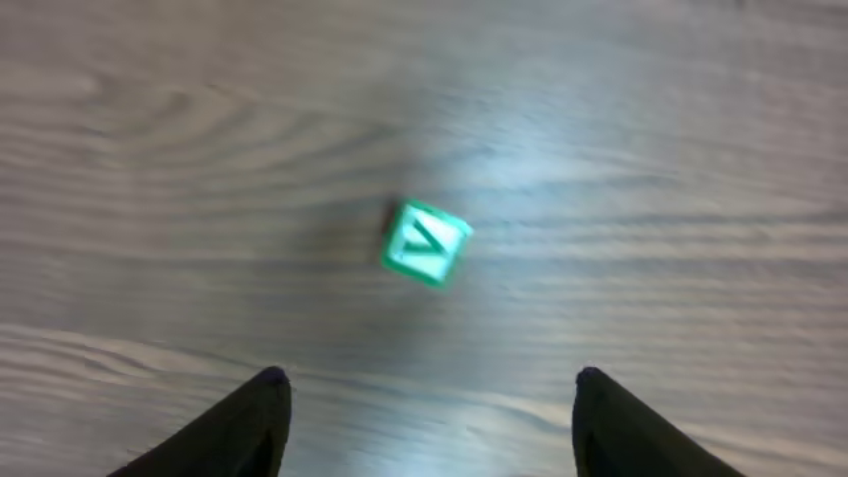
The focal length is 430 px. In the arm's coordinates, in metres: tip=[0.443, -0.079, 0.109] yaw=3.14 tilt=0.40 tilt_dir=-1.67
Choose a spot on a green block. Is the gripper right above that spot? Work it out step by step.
Green block: pixel (427, 244)
Spot straight below the gripper: (414, 296)
Error right in the picture ~ 0.005 m
Error up in the picture ~ 0.027 m
Picture right, in the arm's axes = (cos(yaw), sin(yaw)) = (cos(3.14), sin(3.14)) = (-1.000, 0.002)
Picture up, in the arm's axes = (-sin(yaw), cos(yaw)) = (-0.002, -1.000)
Move = error right * picture right + error up * picture up = 0.005 * (-1.000, 0.002) + 0.027 * (-0.002, -1.000) = (-0.005, -0.027) m
Target = tip + move = (0.443, -0.079) + (-0.005, -0.027) = (0.438, -0.106) m
Distance to move = sqrt((-0.005)**2 + (-0.027)**2) = 0.027 m
Lined up (within 0.02 m)? 0.027 >= 0.02, so no
